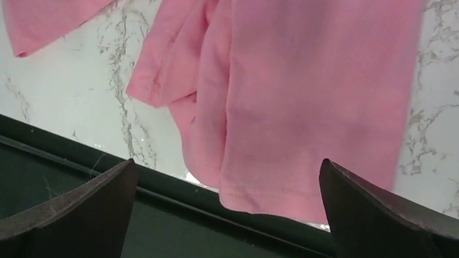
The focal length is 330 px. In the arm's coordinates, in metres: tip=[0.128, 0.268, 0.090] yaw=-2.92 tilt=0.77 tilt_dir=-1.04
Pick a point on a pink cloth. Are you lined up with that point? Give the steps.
Pink cloth: at (281, 72)
Going straight down, the gripper lands at: (255, 141)
Offset right in the picture ~ 0.014 m
Offset up in the picture ~ 0.044 m
Picture right, in the arm's axes = (cos(yaw), sin(yaw)) = (cos(-2.92), sin(-2.92)) = (-0.976, -0.220)
Picture up, in the arm's axes = (-sin(yaw), cos(yaw)) = (0.220, -0.976)
Move = offset right * picture right + offset up * picture up = 0.014 * (-0.976, -0.220) + 0.044 * (0.220, -0.976) = (-0.004, -0.046) m
New position = tip + move = (0.128, 0.268) + (-0.004, -0.046) = (0.124, 0.222) m
Length of the move = sqrt((-0.004)**2 + (-0.046)**2) = 0.046 m
Lined up (within 0.02 m)? 0.046 >= 0.02, so no
